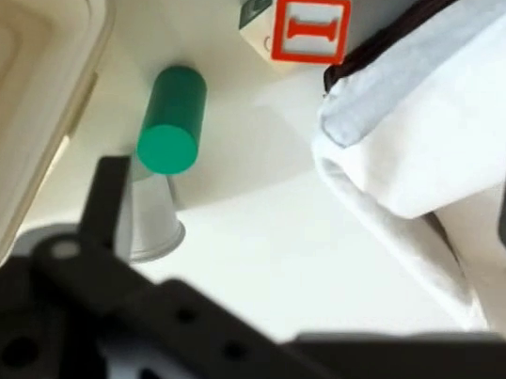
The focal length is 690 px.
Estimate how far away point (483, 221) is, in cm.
29.8
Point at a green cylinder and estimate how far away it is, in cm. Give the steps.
Position in the image: (168, 138)
Edges: (145, 115), (201, 126)
Span in pixels = √((201 - 145)² + (126 - 115)²) = 57 px
Real span ≈ 2.7 cm
Distance from the camera = focal length · real span / span in pixels = 690 · 2.7 / 57 = 32.7 cm
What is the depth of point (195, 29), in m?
0.35
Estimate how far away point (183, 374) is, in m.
0.08
